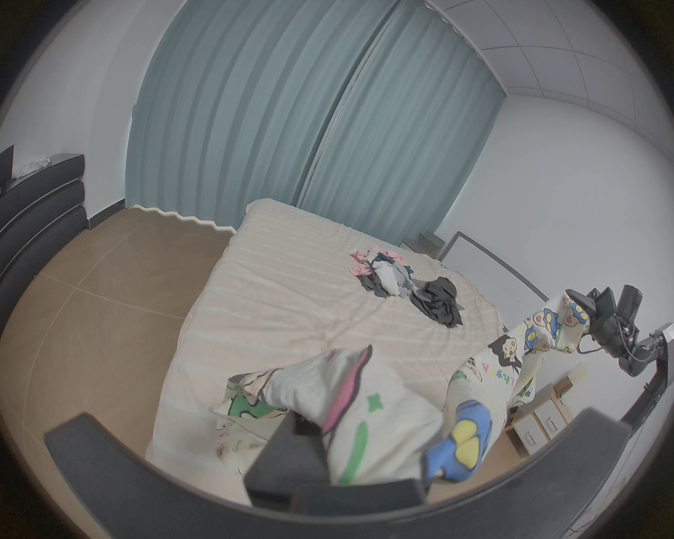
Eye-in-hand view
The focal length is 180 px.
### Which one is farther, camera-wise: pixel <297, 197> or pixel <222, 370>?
pixel <297, 197>

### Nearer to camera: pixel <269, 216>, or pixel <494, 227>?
pixel <269, 216>

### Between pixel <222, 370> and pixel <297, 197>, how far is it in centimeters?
149

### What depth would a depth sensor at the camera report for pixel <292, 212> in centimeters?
123

